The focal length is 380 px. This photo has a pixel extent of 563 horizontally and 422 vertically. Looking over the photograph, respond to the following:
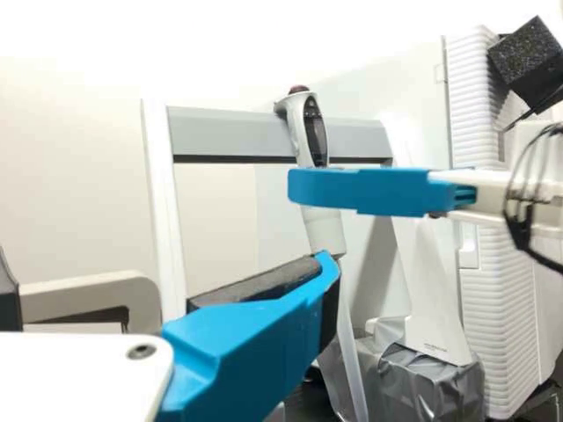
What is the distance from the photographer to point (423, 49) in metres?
0.460

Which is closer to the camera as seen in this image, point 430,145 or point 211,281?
point 430,145

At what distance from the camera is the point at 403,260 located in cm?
43.6

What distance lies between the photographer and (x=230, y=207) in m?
1.015

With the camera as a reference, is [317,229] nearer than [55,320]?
No

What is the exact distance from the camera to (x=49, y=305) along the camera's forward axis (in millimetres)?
253

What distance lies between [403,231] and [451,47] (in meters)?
0.217

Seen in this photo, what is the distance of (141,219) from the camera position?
904mm

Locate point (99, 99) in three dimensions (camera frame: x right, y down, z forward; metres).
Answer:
(-0.410, -0.252, 0.875)

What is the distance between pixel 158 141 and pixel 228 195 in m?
0.683

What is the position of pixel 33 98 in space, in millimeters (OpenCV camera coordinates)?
(-523, -240, 819)

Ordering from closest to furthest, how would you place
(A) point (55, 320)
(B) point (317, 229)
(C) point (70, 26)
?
(A) point (55, 320) < (B) point (317, 229) < (C) point (70, 26)

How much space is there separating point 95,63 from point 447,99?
0.772 meters

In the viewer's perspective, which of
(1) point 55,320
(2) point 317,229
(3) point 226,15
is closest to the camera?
(1) point 55,320

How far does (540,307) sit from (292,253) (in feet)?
1.119

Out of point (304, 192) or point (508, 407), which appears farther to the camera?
point (508, 407)

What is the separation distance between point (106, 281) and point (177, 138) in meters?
0.139

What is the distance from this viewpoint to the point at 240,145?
36.8cm

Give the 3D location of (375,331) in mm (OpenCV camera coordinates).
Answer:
(115, 149, 476)

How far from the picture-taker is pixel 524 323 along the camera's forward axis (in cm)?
46.2

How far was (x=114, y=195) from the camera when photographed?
88.1cm

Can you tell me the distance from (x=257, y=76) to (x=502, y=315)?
0.845 meters

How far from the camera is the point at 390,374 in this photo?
0.400m
